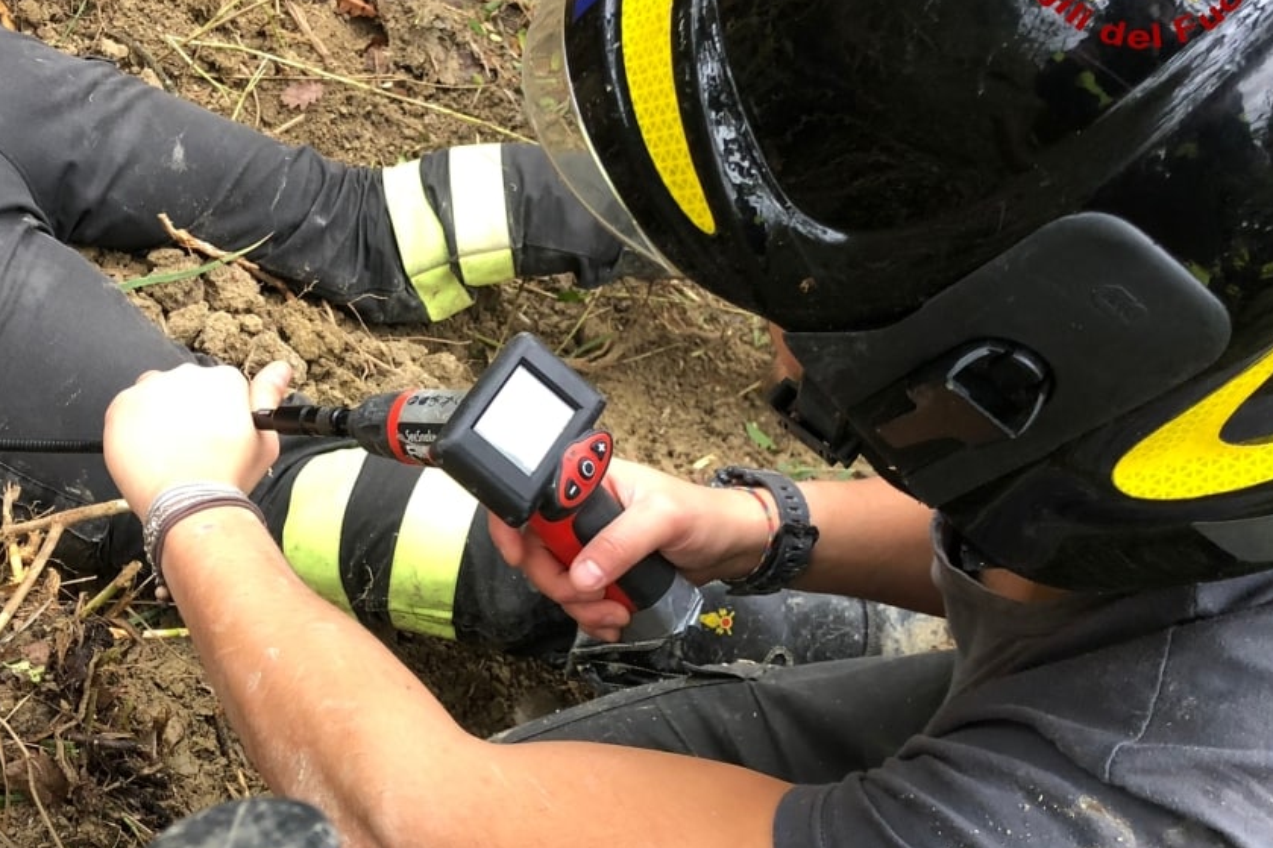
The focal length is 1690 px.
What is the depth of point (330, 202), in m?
1.312
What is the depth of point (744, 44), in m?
0.689
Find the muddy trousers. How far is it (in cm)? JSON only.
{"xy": [31, 334], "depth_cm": 111.3}
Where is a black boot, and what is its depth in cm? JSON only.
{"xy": [760, 637], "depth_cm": 119.2}
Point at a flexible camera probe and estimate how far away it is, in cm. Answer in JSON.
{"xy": [516, 463], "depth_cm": 86.4}
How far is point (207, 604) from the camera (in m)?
0.853
